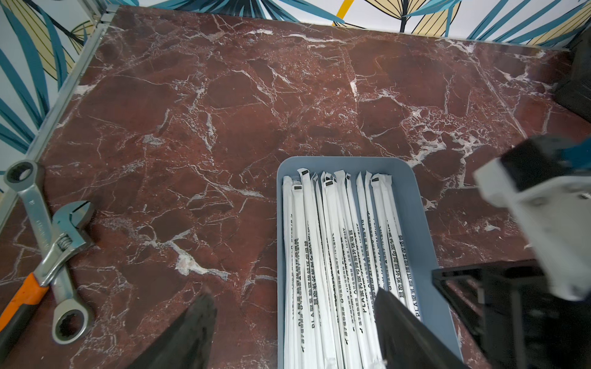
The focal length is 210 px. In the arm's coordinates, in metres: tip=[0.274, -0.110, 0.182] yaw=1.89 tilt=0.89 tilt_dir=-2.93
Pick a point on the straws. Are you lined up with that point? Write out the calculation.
Straws: at (336, 240)
Spot straight below the gripper: (277, 289)
Offset right in the image ≈ 0.074 m
Offset up in the image ≈ 0.054 m
Image right, in the arm's axes = (cos(yaw), sin(yaw)) = (cos(1.89), sin(1.89)) = (-0.314, 0.949)
Image up, in the arm's axes = (-sin(yaw), cos(yaw)) = (-0.949, -0.314)
Move = offset right × image right + offset up × image up = 0.074 × (-0.314, 0.949) + 0.054 × (-0.949, -0.314) = (-0.074, 0.053) m
Goal = tip + move = (0.274, -0.110) + (-0.074, 0.053) = (0.200, -0.057) m
Length of the move = √((-0.074)² + 0.053²) = 0.091 m
Lined up (within 0.02 m)? 0.091 ≥ 0.02, so no
